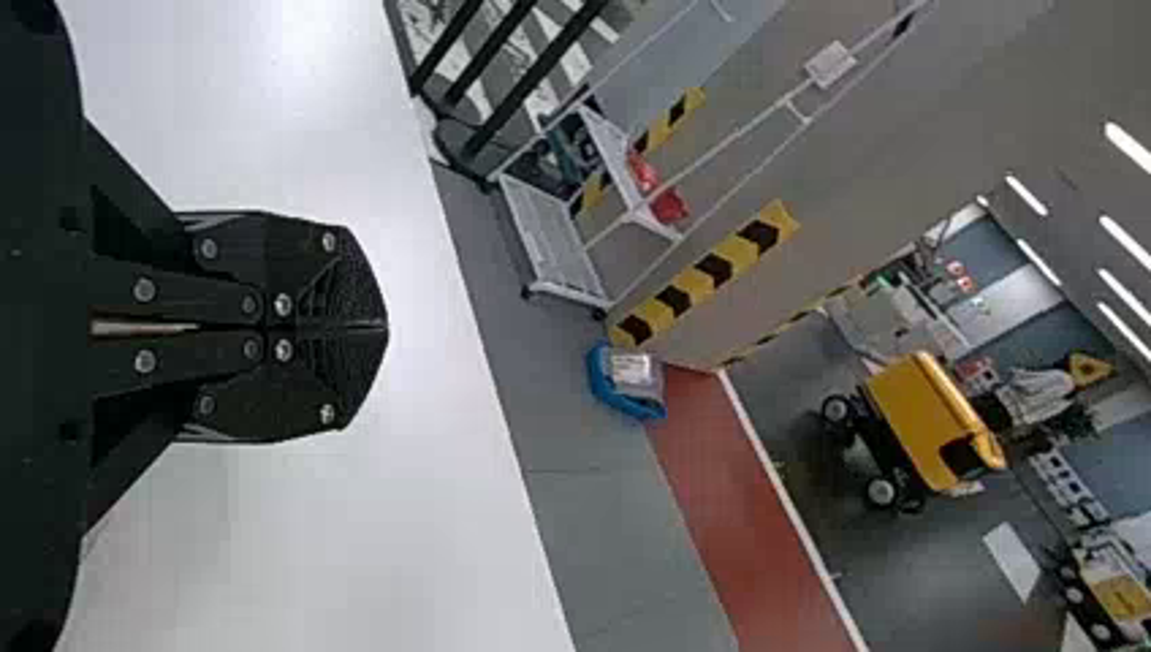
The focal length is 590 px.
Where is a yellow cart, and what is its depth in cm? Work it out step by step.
Position in the image: (908, 414)
Edges: (881, 373), (941, 489)
Apparent size = sqrt((941 - 881)^2 + (489 - 373)^2) = 131 px
Actual size ≈ 70.6 cm
Distance = focal length * actual size / apparent size = 590 * 70.6 / 131 = 318.0 cm
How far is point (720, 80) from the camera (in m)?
2.194
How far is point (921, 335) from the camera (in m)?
7.207
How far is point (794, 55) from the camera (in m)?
2.002
